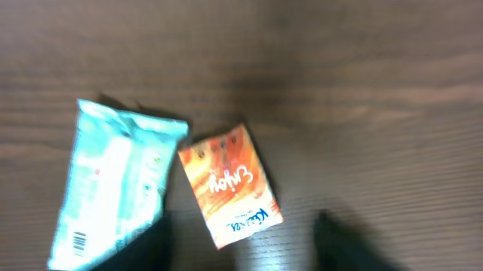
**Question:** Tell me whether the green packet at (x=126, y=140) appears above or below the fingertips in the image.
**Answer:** The green packet at (x=126, y=140) appears above the fingertips in the image.

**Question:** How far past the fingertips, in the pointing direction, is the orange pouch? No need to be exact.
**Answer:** 0.07 meters more.

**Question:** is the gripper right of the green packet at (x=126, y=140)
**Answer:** Yes.

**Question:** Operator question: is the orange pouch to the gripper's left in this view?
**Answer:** Yes.

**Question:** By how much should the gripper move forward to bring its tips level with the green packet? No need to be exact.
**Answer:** 0.09 meters from the fingertips.

